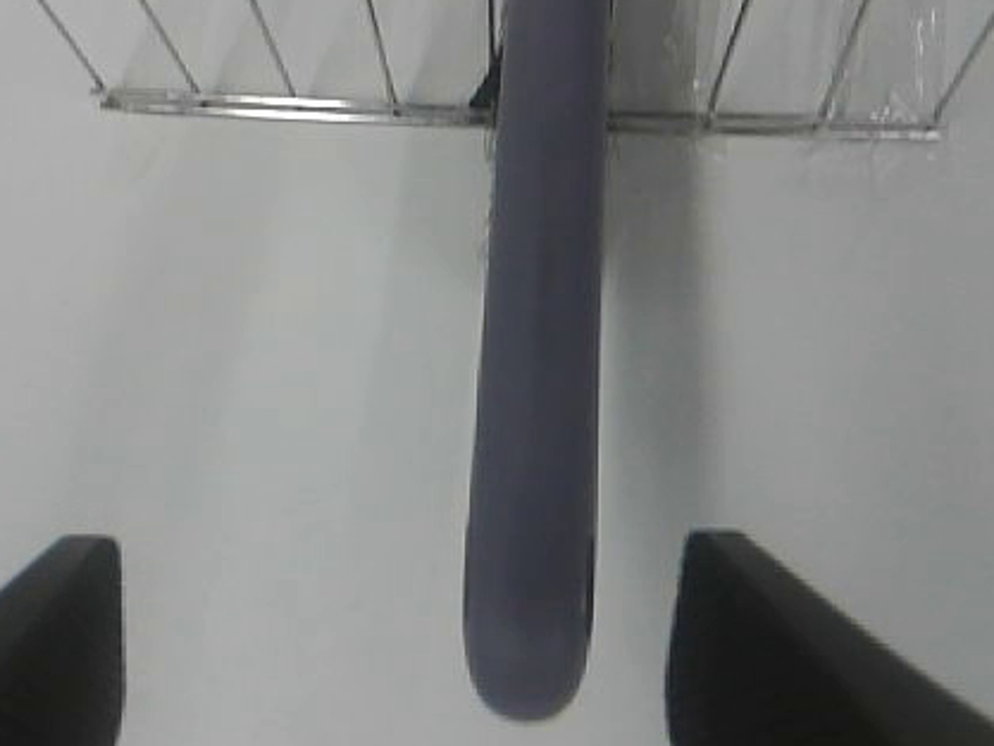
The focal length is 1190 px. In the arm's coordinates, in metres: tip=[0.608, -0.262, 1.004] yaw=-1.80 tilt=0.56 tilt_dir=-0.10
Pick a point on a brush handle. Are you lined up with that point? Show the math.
Brush handle: pixel (527, 589)
Where the gripper would land: (441, 563)
Gap right in the picture ≈ 0.020 m
Gap up in the picture ≈ -0.003 m
Picture right, in the arm's axes = (cos(yaw), sin(yaw)) = (cos(-1.80), sin(-1.80)) = (-0.227, -0.974)
Picture up, in the arm's axes = (-sin(yaw), cos(yaw)) = (0.974, -0.227)
Move = gap right × picture right + gap up × picture up = 0.020 × (-0.227, -0.974) + (-0.003) × (0.974, -0.227) = (-0.007, -0.019) m
New position = tip + move = (0.608, -0.262) + (-0.007, -0.019) = (0.601, -0.281) m
Length of the move = √((-0.007)² + (-0.019)²) = 0.02025 m
Lined up (within 0.02 m)? 0.02025 ≥ 0.02, so no
